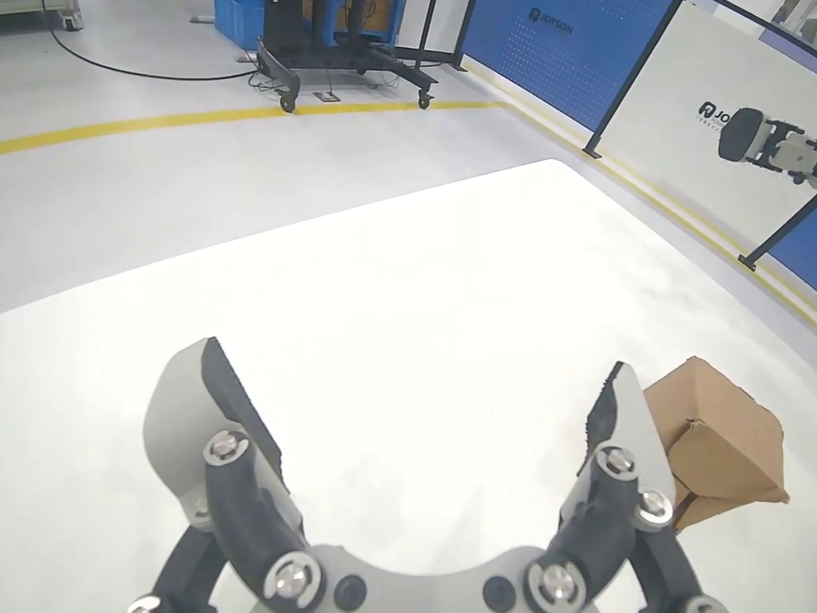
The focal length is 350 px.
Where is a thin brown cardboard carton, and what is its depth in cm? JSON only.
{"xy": [723, 444], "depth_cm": 20.2}
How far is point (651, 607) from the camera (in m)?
0.069
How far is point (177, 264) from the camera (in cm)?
25.2
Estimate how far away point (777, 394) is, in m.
0.417
